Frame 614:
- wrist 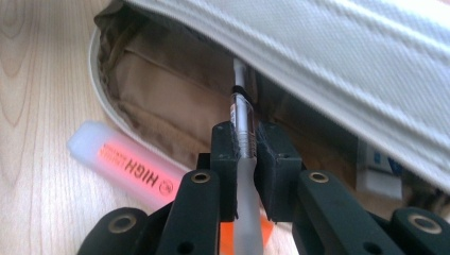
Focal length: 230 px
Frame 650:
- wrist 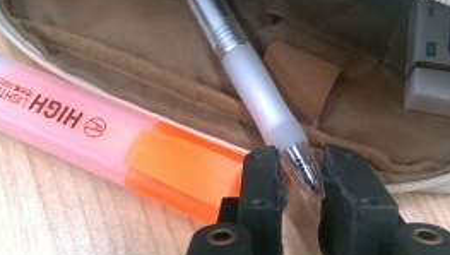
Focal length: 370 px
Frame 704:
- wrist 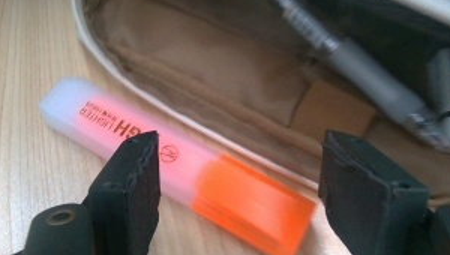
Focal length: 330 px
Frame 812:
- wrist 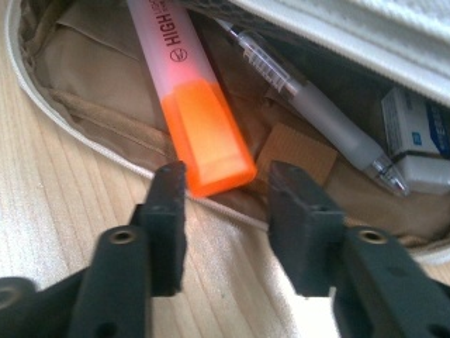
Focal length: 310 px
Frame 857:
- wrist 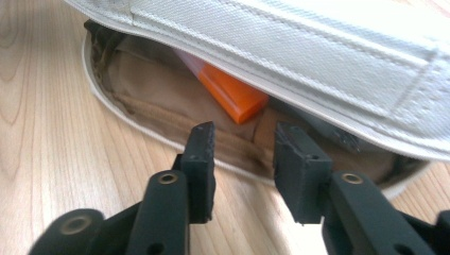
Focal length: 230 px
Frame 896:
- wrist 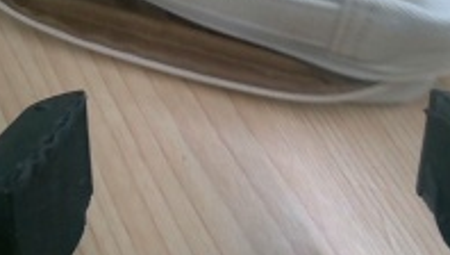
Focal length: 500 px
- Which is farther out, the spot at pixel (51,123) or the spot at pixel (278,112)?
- the spot at pixel (278,112)
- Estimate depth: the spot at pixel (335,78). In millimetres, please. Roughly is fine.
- roughly 172 mm
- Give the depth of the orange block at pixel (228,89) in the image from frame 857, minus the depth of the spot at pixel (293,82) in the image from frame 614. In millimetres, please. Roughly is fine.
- 44 mm
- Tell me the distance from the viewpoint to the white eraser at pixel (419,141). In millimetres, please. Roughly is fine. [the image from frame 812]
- roughly 118 mm
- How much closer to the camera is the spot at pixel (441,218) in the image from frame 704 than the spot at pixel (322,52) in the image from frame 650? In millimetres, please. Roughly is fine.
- 64 mm
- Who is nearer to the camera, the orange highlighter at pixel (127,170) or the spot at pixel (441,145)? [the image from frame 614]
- the spot at pixel (441,145)
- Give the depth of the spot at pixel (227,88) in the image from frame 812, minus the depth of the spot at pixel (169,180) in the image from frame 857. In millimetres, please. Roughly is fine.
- 67 mm
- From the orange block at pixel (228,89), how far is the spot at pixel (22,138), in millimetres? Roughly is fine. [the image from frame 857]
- roughly 136 mm
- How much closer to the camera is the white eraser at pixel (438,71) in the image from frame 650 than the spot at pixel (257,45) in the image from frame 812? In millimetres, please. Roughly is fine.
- 21 mm
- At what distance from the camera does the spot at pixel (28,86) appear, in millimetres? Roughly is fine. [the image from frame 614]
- roughly 157 mm
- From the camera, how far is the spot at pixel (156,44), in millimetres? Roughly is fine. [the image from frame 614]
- roughly 153 mm
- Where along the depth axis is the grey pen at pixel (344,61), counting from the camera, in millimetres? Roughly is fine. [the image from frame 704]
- roughly 134 mm
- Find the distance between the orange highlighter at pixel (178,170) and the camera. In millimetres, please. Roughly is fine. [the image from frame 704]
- roughly 124 mm
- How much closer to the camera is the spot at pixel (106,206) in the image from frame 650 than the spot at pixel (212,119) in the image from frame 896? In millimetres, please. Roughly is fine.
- 48 mm
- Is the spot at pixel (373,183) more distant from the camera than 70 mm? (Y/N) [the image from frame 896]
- Y
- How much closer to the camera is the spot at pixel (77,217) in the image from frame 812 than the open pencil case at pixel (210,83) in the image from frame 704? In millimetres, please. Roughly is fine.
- 26 mm
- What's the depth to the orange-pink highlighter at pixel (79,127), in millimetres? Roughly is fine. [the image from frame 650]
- roughly 128 mm
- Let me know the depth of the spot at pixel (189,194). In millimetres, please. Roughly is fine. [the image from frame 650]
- roughly 114 mm
